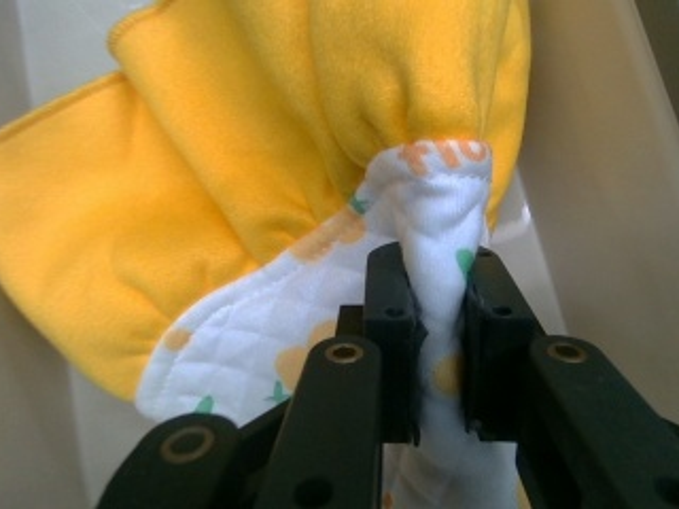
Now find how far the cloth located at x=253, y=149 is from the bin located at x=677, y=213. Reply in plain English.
Roughly 106 mm.

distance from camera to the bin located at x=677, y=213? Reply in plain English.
Roughly 99 mm from the viewpoint.

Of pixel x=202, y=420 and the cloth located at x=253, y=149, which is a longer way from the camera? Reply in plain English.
The cloth located at x=253, y=149 sits farther back.

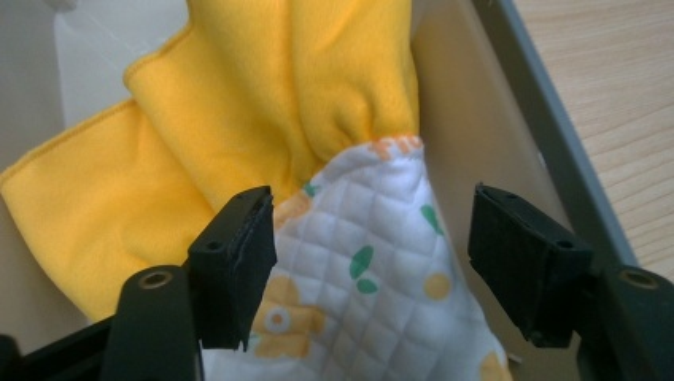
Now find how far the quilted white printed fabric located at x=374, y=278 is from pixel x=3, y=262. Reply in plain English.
Roughly 129 mm.

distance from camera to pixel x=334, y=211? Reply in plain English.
Roughly 107 mm from the viewpoint.

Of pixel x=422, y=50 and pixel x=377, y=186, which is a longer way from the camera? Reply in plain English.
Pixel x=422, y=50 sits farther back.

